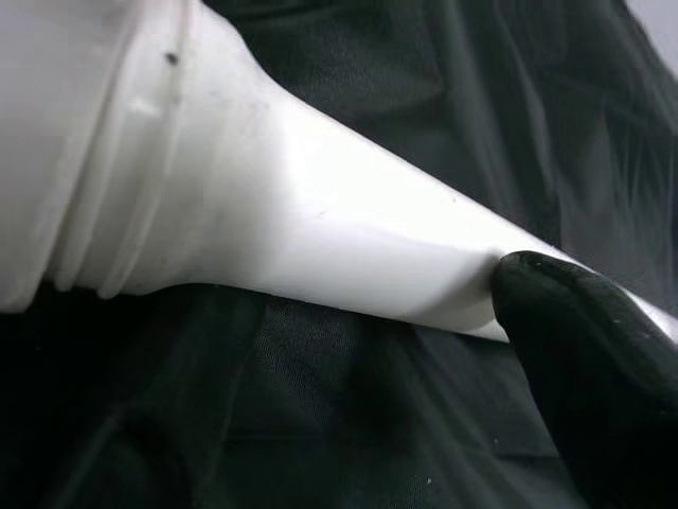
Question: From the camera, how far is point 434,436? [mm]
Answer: 112mm

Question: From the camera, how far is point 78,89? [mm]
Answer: 52mm

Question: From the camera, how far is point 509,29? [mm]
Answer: 184mm

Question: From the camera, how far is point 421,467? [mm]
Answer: 107mm

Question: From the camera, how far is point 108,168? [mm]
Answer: 52mm

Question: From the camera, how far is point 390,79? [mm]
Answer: 135mm

